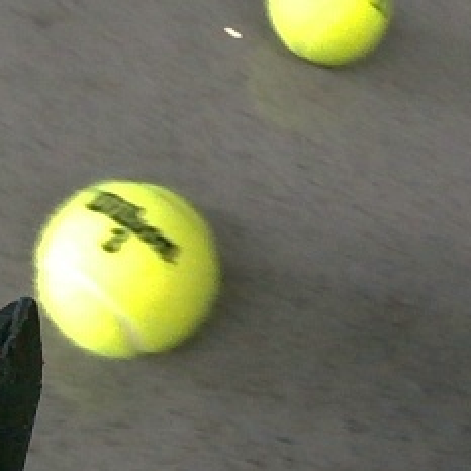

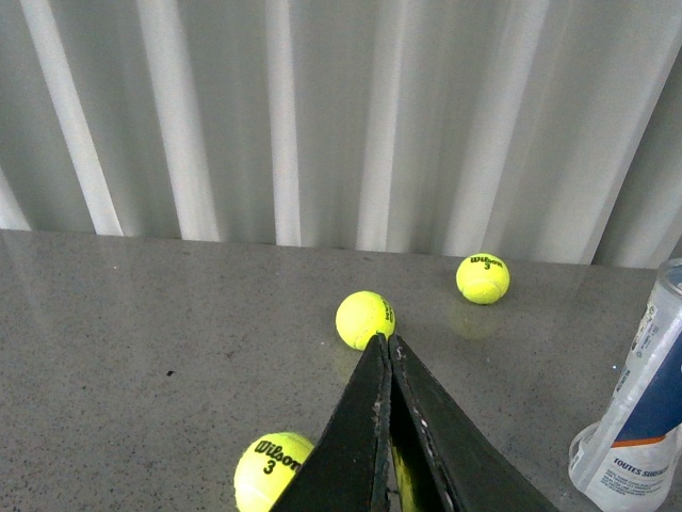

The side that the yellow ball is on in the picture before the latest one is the left.
